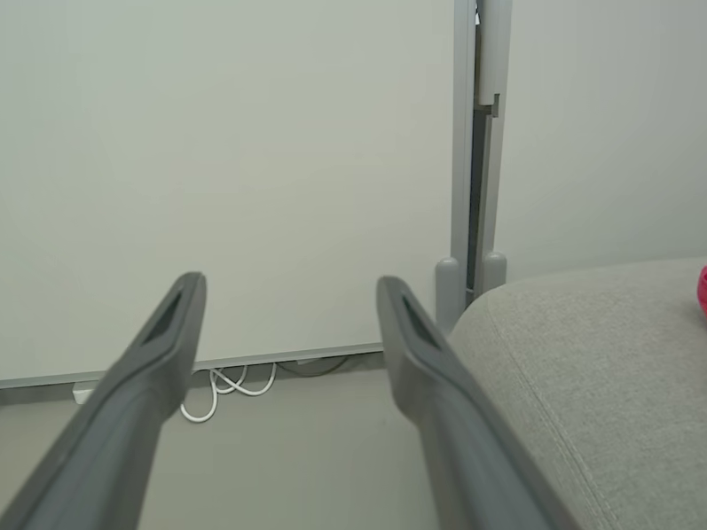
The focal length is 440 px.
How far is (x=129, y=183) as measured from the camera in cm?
65.3

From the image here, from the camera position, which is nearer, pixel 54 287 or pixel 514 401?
pixel 514 401

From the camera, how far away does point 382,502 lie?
0.629 metres

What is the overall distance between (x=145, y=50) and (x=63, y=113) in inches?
6.36

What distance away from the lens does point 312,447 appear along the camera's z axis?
2.365 feet

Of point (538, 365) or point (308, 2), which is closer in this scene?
point (538, 365)

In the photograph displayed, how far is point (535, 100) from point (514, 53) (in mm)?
76

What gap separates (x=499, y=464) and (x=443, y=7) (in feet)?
2.201

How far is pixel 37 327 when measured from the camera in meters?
0.742

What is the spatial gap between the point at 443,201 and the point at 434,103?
155 millimetres

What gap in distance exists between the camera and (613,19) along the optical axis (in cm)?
63.5

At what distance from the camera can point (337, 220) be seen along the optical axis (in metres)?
0.721

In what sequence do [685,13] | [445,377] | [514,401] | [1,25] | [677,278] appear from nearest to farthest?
[445,377]
[514,401]
[677,278]
[1,25]
[685,13]

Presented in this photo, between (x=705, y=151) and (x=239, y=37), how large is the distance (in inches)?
28.99

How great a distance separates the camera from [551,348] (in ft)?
1.230

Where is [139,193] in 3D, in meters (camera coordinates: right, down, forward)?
(-0.346, -0.116, 0.662)

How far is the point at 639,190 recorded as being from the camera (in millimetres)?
755

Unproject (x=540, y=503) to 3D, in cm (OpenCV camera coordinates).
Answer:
(2.5, 3.2, 6.0)

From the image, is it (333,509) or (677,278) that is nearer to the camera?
(677,278)

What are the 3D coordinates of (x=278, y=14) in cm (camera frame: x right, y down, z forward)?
(-10.2, -34.5, 58.4)

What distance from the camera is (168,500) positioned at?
0.636m

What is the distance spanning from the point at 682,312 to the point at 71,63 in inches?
30.40

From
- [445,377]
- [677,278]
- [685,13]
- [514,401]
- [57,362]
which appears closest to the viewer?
[445,377]
